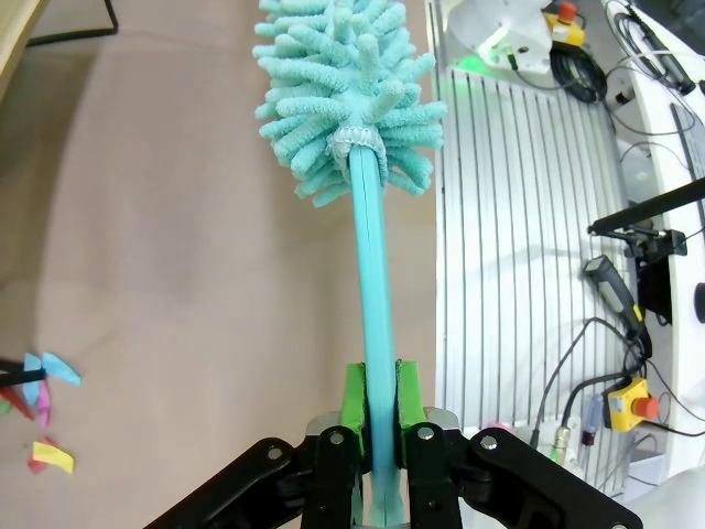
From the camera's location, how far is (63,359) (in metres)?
0.306

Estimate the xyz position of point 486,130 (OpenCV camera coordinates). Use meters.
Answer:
(0.214, -0.256, 0.626)

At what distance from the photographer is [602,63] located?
71.1 centimetres

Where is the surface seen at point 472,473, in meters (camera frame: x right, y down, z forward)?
(0.029, 0.051, 0.094)

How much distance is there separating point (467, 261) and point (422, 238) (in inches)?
7.72

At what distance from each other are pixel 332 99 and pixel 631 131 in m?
0.809

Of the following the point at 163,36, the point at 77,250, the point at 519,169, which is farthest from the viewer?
the point at 519,169

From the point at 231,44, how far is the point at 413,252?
1.046 feet

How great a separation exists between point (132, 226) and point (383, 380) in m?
0.326

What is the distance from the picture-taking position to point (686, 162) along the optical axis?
616 mm

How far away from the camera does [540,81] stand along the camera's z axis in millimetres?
661

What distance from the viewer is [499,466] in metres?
0.089

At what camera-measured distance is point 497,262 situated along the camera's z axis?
1.939 feet

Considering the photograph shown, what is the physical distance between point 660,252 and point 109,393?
0.851 metres

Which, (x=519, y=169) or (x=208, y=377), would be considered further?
(x=519, y=169)

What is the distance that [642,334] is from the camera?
616 millimetres

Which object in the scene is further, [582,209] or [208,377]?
[582,209]

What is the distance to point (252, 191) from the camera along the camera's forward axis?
14.75 inches

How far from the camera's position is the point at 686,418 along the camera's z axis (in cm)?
52.6

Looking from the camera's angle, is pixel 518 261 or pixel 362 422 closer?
pixel 362 422

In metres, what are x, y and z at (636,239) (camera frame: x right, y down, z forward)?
(0.461, -0.069, 0.557)

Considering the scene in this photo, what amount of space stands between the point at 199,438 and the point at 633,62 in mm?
1015

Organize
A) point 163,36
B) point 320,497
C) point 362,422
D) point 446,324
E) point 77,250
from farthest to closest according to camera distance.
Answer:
1. point 446,324
2. point 163,36
3. point 77,250
4. point 362,422
5. point 320,497
